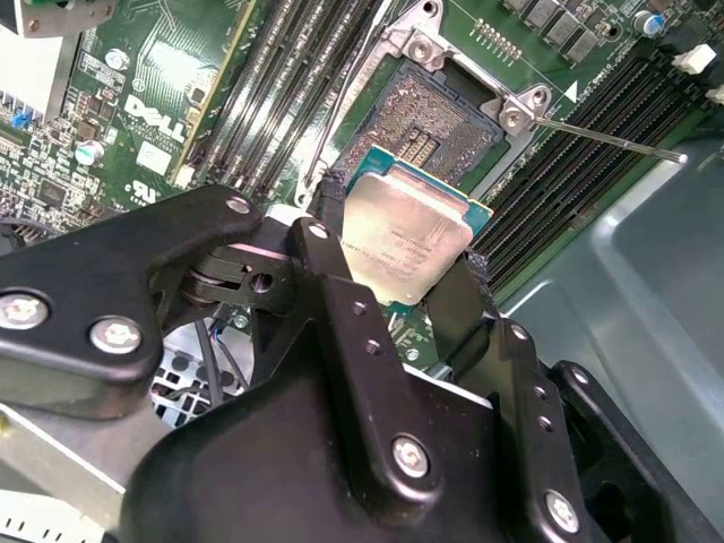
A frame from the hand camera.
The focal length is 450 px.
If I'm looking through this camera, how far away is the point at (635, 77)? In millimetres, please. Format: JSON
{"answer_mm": 173}

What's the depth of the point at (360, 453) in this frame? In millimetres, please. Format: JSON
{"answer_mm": 61}

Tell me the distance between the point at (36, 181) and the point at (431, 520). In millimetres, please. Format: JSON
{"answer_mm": 233}

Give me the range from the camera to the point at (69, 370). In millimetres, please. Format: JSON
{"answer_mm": 54}

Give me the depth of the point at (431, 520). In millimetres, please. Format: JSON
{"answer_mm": 62}

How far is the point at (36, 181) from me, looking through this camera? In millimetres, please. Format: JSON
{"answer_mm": 210}

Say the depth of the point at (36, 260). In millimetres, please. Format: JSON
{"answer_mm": 64}

